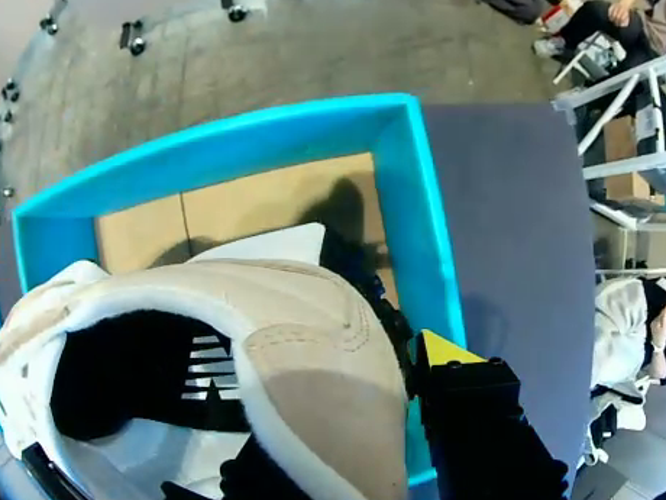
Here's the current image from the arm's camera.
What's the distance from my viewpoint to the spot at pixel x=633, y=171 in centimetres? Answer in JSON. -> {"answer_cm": 60.4}
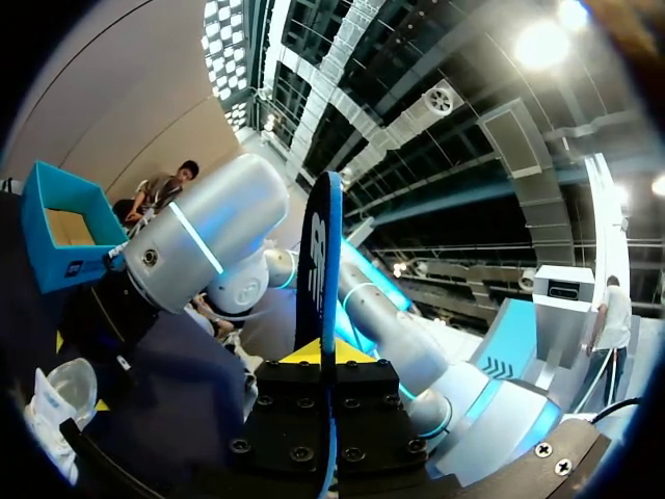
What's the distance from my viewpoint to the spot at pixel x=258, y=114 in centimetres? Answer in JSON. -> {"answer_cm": 676.7}
